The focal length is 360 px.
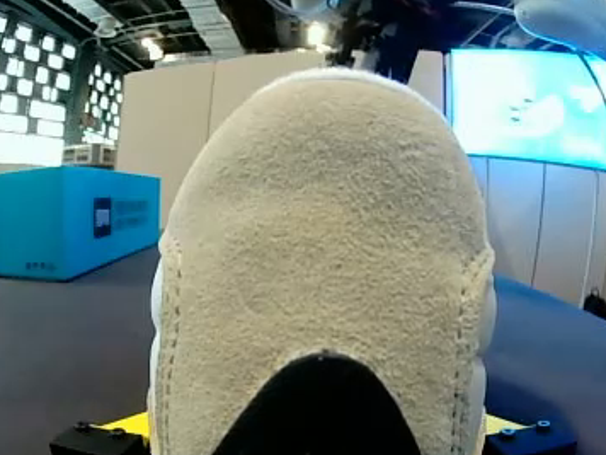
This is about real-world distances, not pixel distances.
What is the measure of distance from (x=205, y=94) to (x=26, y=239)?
2.310m

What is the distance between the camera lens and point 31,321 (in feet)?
0.782

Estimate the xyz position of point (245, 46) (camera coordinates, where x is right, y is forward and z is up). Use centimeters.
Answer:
(-88.4, 503.1, 280.6)

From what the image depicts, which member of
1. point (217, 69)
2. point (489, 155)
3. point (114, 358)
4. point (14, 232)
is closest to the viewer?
point (114, 358)

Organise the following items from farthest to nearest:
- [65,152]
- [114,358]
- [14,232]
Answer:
[65,152] > [14,232] > [114,358]

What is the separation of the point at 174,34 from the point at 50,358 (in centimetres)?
607.9

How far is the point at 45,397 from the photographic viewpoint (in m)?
0.138

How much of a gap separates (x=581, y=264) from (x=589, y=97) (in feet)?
4.329

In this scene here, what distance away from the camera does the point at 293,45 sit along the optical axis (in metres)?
5.368

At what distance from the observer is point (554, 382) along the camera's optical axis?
0.179m

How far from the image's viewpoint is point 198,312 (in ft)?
0.178

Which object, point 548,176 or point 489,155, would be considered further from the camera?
point 548,176

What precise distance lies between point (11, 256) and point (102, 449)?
0.458 meters

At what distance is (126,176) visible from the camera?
54.6 centimetres

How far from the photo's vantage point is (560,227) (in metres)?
2.088

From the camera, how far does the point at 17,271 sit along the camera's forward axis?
0.362m

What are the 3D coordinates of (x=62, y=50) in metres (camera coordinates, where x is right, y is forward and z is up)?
(-4.146, 4.665, 3.213)

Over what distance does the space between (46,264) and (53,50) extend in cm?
654.1

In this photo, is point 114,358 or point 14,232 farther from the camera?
point 14,232

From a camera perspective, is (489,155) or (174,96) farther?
(174,96)

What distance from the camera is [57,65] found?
4.658 metres

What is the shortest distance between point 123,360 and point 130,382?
0.031m

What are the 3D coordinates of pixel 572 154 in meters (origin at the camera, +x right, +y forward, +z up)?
(1.390, 1.468, 0.431)
